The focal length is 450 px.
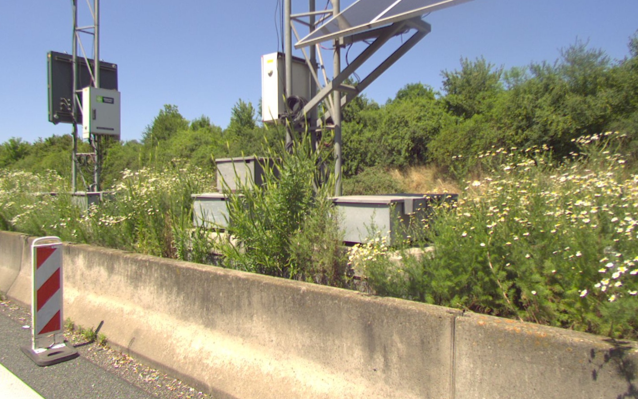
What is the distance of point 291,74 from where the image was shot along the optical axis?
13.1ft

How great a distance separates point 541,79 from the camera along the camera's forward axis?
88.6 feet

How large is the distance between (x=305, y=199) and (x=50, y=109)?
5.54 metres

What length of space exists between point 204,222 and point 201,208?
186mm

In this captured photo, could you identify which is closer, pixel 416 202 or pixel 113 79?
pixel 416 202

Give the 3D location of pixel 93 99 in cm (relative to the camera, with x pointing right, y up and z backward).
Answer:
(-343, 148, -659)

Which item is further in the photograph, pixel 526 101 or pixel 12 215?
pixel 526 101

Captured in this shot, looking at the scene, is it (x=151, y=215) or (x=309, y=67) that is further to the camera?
(x=151, y=215)

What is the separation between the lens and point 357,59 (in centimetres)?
354

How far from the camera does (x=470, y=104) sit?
28.4 m

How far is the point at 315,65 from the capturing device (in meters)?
3.95

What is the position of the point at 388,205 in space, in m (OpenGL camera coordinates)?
(0.46, -0.04, -3.03)

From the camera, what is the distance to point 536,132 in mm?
25164

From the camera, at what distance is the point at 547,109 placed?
81.8 ft

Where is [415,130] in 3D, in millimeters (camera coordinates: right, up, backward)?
(6198, 4333, -29176)

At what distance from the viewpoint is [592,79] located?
23.8 meters

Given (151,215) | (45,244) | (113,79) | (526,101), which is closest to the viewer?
(151,215)

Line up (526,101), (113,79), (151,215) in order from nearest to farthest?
1. (151,215)
2. (113,79)
3. (526,101)

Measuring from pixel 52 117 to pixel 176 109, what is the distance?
66.5 meters

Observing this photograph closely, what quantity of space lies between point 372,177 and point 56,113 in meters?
24.0

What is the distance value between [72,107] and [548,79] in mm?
26163

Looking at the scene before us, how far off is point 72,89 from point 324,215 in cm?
599

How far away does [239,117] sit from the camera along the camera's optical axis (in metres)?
43.6
